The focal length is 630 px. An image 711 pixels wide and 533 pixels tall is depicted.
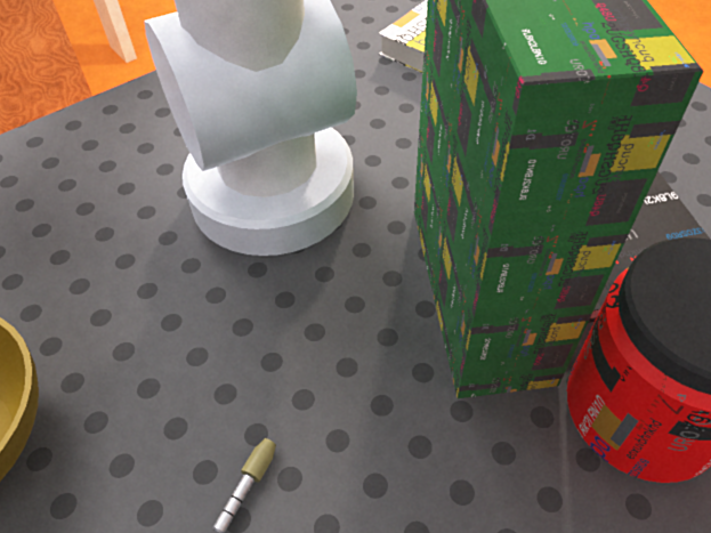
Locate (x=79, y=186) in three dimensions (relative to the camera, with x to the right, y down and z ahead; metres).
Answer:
(-0.207, -0.060, 0.481)

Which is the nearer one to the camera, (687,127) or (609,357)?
(609,357)

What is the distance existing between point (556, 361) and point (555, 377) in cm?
1.9

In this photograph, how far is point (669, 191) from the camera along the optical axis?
1.450 feet

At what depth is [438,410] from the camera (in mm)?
361

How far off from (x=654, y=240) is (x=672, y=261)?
0.460 ft

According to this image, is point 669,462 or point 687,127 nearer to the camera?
point 669,462

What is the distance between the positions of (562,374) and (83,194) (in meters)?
0.359

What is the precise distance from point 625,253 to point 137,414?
0.317 m

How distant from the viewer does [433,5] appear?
0.312 metres

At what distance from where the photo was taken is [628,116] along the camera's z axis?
209mm

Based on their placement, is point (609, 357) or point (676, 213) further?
point (676, 213)

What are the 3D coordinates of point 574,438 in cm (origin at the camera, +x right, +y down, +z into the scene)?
(12.1, 9.5, 34.8)

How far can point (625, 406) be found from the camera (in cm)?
29.3

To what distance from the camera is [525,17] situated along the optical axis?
8.54 inches

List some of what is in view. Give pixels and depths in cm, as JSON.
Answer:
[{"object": "jar", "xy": [686, 357], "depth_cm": 25.5}, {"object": "plug", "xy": [250, 476], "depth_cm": 33.3}, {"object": "box", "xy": [533, 131], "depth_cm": 21.0}]

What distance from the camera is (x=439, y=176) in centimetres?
34.3

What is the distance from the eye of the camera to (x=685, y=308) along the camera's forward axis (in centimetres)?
27.0
